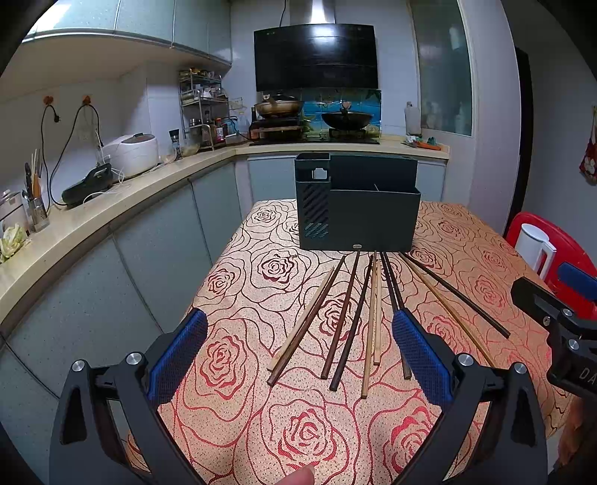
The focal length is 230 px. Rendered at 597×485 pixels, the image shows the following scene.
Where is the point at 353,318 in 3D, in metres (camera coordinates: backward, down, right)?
(-0.273, 0.088, 0.070)

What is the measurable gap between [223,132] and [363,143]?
0.954 metres

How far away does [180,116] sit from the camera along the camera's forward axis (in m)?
1.153

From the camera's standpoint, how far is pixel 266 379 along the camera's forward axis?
8.18 inches

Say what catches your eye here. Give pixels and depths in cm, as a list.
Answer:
- rose-patterned tablecloth [231,354]: 23.5 cm
- dark utensil holder [358,208]: 36.5 cm
- chopsticks [354,328]: 25.8 cm

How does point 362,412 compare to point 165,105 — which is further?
point 165,105

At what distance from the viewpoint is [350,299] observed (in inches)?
12.02

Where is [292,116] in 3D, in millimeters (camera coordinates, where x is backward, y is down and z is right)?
(-1253, -807, -33)

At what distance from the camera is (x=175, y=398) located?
17.9 centimetres

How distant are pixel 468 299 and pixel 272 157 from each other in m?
1.140

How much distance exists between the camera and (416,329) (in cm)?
8.8

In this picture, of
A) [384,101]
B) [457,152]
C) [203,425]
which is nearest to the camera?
[203,425]

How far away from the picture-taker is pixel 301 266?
0.378 meters

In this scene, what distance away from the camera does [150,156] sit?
88.3cm

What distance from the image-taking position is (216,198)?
41.59 inches

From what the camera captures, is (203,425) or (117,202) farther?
(117,202)

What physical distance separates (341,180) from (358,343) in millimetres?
270

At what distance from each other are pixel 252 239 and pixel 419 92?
5.564ft
